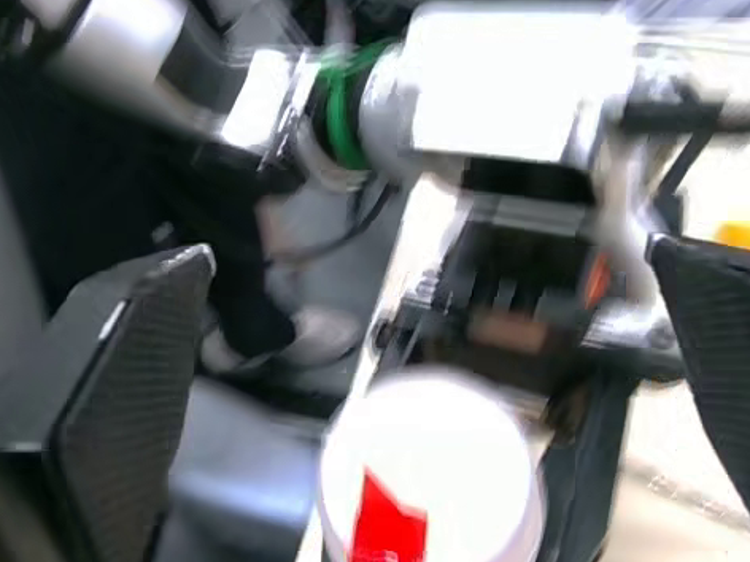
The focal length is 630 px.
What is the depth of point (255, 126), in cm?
31.3
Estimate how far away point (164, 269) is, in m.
0.085
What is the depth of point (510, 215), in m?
0.157
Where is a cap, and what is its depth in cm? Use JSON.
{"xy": [431, 500], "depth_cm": 10.3}
